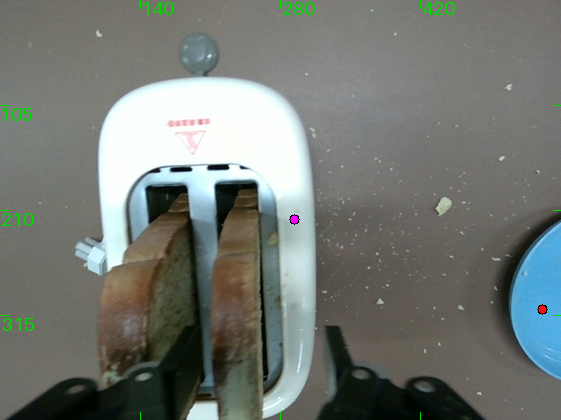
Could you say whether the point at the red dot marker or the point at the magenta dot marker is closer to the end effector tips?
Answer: point at the magenta dot marker
